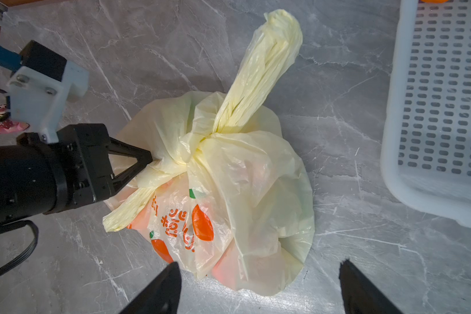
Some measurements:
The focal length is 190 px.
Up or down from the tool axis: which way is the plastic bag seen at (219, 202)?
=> down
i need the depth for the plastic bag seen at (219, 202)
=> about 20.0 cm
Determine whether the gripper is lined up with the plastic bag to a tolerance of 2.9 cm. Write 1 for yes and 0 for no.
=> 0
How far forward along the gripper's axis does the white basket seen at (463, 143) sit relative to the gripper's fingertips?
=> about 15.9 cm
